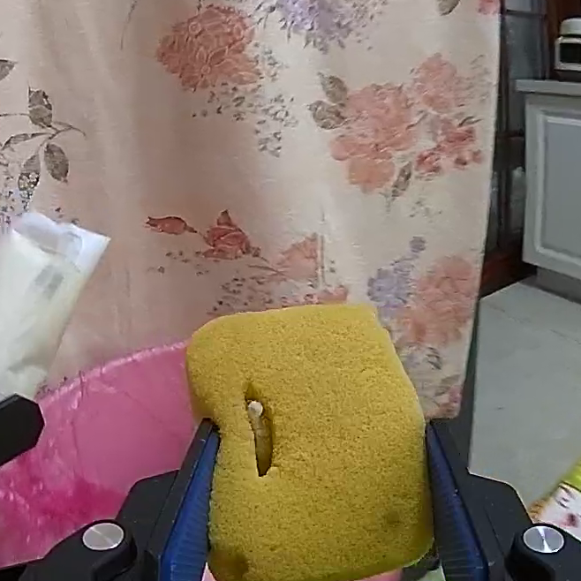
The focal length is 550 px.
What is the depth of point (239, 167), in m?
0.421
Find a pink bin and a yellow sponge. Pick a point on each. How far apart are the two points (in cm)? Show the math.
Pink bin: at (120, 426), depth ≈ 36.0 cm
Yellow sponge: at (341, 505), depth ≈ 10.3 cm
Offset across the image ≈ 15.4 cm
Depth offset = 36.0 - 10.3 = 25.7 cm
Straight-line distance = √(offset across the image² + depth offset²) = √(15.4² + 25.7²) = 30.0 cm
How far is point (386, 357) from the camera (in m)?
0.125
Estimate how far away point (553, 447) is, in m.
1.222
